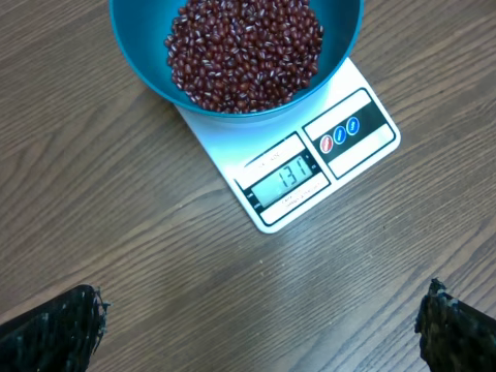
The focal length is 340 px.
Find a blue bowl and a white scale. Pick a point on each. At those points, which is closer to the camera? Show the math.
Blue bowl: pixel (142, 17), depth ≈ 24.9 cm
White scale: pixel (288, 156), depth ≈ 29.0 cm
Compare the depths: 24.9 < 29.0
Closer: blue bowl
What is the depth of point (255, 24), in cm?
27.0
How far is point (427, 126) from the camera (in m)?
0.315
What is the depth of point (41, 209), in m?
0.301
